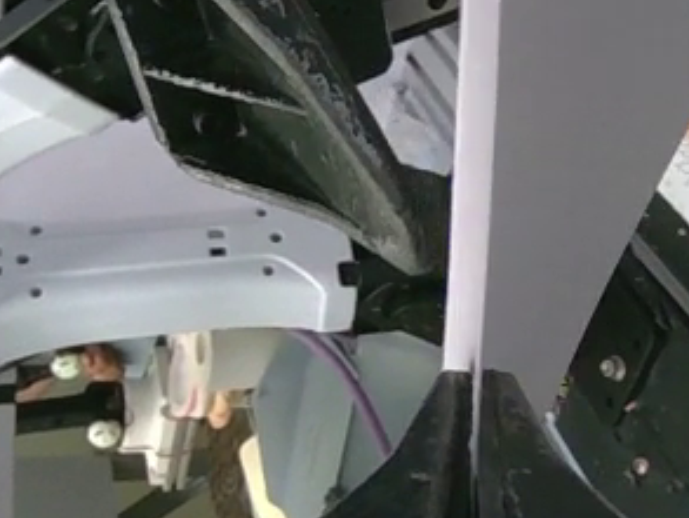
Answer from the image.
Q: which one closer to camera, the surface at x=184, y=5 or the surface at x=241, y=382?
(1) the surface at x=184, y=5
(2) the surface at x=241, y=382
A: (1) the surface at x=184, y=5
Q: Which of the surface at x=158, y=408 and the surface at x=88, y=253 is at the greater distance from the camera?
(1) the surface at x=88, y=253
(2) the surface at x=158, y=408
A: (2) the surface at x=158, y=408
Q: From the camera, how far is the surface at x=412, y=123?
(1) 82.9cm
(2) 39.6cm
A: (1) 82.9cm
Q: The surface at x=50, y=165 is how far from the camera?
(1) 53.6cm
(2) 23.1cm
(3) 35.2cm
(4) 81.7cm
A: (4) 81.7cm
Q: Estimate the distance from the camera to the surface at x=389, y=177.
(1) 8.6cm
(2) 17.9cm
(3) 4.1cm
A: (2) 17.9cm
